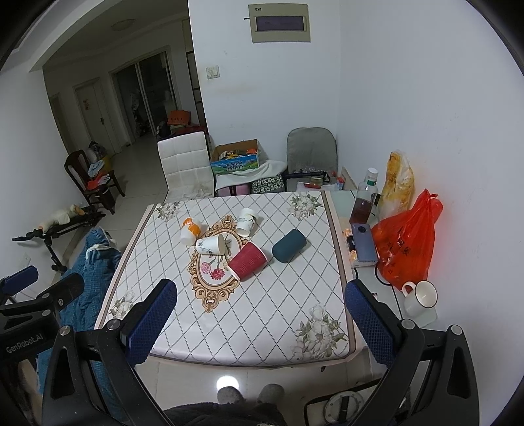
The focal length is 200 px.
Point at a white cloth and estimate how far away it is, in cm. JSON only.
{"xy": [271, 167], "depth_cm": 140.0}
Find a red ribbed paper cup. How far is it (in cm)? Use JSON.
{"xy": [250, 258], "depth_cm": 58.6}
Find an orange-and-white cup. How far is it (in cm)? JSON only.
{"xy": [190, 231], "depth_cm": 69.0}
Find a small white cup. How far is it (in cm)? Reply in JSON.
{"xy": [213, 244], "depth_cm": 64.2}
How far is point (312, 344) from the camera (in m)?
0.449
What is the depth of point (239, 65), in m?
1.021
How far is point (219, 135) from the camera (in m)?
1.410
